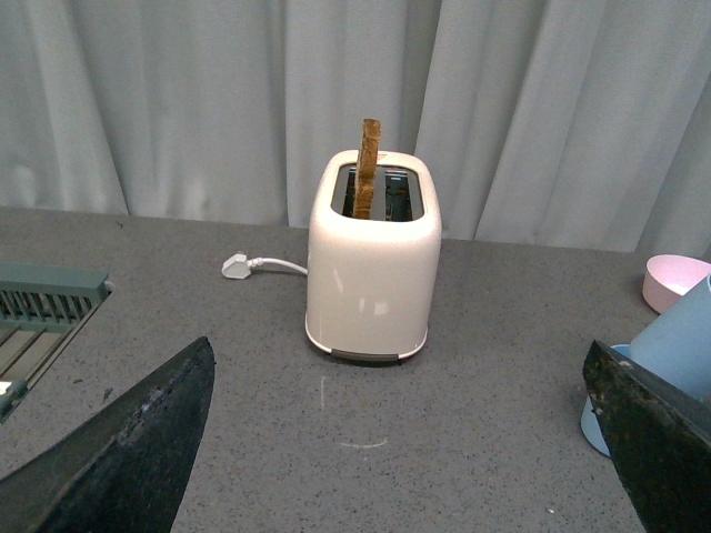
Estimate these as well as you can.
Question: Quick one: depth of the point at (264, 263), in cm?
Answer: Around 60.2 centimeters.

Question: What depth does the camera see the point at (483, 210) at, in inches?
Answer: 26.8 inches.

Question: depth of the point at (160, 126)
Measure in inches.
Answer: It's 25.8 inches away.

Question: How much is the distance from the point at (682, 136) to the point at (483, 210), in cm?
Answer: 29.1 centimeters

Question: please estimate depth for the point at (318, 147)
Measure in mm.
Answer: The camera is 644 millimeters from the point at (318, 147).

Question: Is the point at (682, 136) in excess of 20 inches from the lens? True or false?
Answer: true

